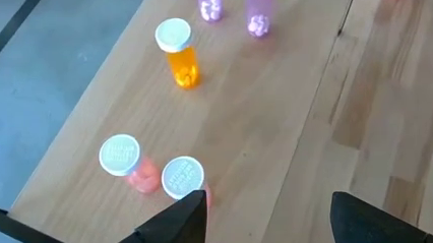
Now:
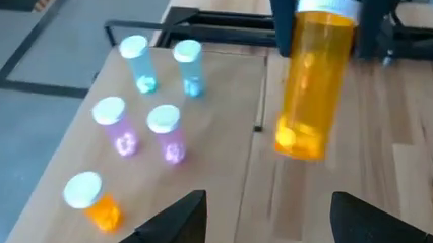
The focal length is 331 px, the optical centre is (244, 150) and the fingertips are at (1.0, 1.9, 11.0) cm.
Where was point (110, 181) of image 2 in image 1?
[194, 38]
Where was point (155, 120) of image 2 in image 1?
out of view
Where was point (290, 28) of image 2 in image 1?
out of view
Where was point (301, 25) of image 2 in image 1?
out of view
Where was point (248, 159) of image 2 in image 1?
[328, 59]
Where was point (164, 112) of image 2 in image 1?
out of view
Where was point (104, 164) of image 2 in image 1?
[191, 19]
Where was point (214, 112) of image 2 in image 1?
out of view
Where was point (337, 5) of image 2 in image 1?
out of view
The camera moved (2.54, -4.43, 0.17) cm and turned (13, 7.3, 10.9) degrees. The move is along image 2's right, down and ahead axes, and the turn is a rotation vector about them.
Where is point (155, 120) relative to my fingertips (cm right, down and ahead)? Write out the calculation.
Same point in image 1: out of view, so can't triangulate
Depth by eye ≈ 27.7 cm
Right of the camera ≈ -7.6 cm
Down from the camera ≈ -2.5 cm
Offset = (right, down, depth) − fingertips = (-7.6, -2.5, 27.7) − (1.0, 1.9, 11.0) = (-8.6, -4.4, 16.7) cm
Would closing now pinch that exact spot? no
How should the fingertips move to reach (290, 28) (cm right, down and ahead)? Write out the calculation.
Same point in image 1: out of view, so can't triangulate
Depth by eye ≈ 13.3 cm
Right of the camera = (x − centre x) × depth / focal length = (290 − 244) × 13.3 / 331 = 1.8 cm
Down from the camera = (y − centre y) × depth / focal length = (28 − 150) × 13.3 / 331 = -4.9 cm
Offset = (right, down, depth) − fingertips = (1.8, -4.9, 13.3) − (1.0, 1.9, 11.0) = (0.8, -6.8, 2.3) cm
Would closing now pinch that exact spot? no
